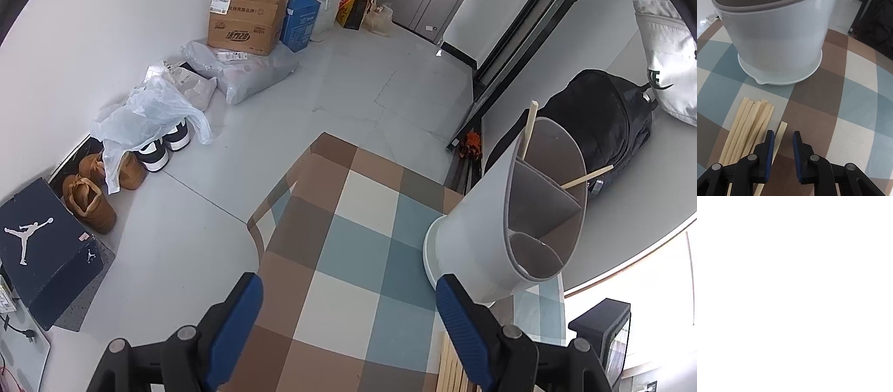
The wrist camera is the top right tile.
The spot at x=741, y=99 lies at roughly 0.13 meters from the camera.
Measured in 3D, the distance from the lone chopstick @ x=780, y=132 to the spot at x=781, y=107 is 0.03 meters.
Measured from the camera, the lone chopstick @ x=780, y=132 is 0.12 meters away.
The camera is separated from the spot at x=728, y=82 by 0.14 meters.
Along the camera's viewing axis, the spot at x=781, y=107 is 0.13 meters out.
Comparing the spot at x=834, y=141 and the spot at x=860, y=59, the more distant object is the spot at x=860, y=59.
The spot at x=820, y=71 has a depth from the camera of 0.15 meters.
A string stretched from the spot at x=741, y=99 to the spot at x=834, y=141 would measure 0.12 meters.
